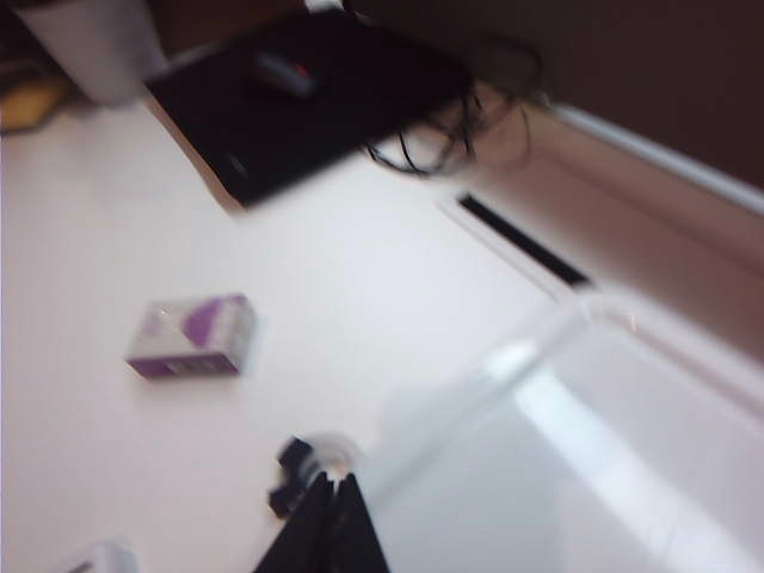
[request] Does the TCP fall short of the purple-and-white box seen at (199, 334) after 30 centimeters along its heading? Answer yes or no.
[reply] No.
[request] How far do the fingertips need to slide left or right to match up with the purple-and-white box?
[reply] Left: 12.5 centimeters.
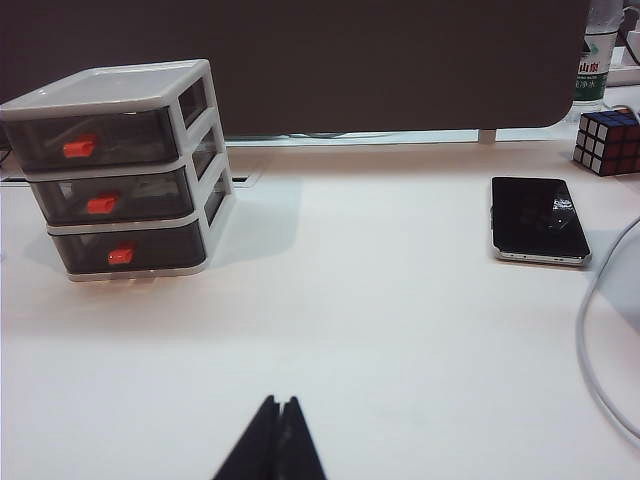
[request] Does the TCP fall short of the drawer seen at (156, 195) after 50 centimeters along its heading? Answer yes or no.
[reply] No.
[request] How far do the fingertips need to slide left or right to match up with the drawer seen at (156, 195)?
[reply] Left: 13.7 centimeters.
